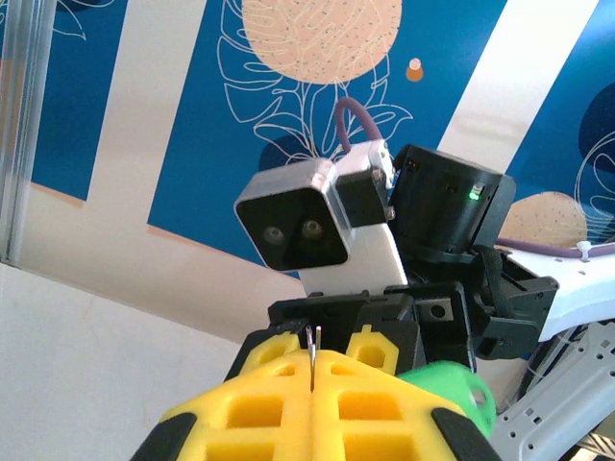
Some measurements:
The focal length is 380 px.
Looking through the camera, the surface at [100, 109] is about 0.61 m away.
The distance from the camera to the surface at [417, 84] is 0.59 m.
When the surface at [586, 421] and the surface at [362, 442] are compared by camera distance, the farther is the surface at [586, 421].
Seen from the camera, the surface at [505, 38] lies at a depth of 0.56 m.
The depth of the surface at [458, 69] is 0.58 m.
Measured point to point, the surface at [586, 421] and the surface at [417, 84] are 0.48 m apart.
